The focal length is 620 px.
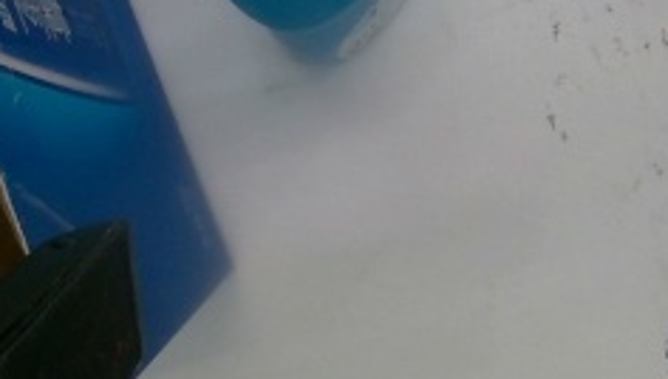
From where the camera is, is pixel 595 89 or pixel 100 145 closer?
pixel 100 145

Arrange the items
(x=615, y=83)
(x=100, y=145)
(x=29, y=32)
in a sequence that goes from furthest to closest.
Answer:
(x=615, y=83) > (x=100, y=145) > (x=29, y=32)

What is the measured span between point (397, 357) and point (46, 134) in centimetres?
22.1

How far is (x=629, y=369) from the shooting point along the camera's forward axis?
330 millimetres

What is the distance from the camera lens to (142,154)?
262mm

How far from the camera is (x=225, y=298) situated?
0.34 metres

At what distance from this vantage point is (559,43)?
31.8 cm

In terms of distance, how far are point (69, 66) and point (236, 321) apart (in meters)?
0.17

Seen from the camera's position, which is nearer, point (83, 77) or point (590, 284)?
point (83, 77)

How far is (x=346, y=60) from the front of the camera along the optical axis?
0.32m

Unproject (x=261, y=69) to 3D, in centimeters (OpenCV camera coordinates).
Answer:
(-3.7, -6.2, 31.9)

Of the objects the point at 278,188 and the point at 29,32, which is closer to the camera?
the point at 29,32

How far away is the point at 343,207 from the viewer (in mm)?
328

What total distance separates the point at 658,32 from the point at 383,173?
6.22 inches

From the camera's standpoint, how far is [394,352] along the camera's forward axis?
0.34m

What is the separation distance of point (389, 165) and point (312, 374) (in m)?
0.12

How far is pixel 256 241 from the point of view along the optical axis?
33.1cm

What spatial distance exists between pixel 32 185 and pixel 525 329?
258 mm

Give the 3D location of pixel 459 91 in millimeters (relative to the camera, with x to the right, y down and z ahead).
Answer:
(66, -51, 322)

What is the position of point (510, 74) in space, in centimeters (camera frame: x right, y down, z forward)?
(9.2, -6.0, 32.1)

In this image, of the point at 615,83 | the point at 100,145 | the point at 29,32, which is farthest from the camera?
the point at 615,83

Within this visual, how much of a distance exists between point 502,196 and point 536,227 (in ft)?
0.08

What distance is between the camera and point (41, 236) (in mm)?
173
